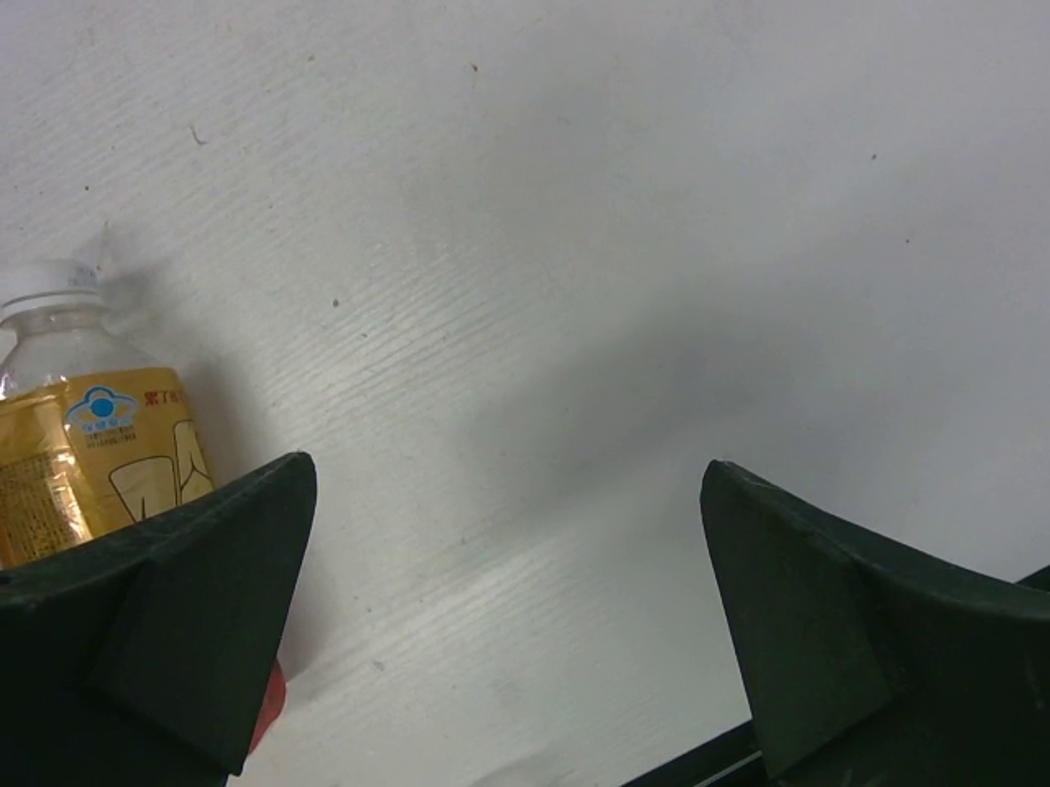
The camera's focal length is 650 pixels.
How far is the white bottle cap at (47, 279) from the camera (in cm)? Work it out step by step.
True size ~ 1.5 cm
Opposite edges: (45, 261), (51, 305)
Size in the image = sqrt((51 - 45)**2 + (305 - 261)**2) = 44 px
Distance = focal length * true size / size in the image = 650 * 1.5 / 44 = 22.2 cm
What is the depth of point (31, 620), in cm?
6.3
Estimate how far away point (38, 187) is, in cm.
25.2
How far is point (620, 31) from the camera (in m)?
0.24
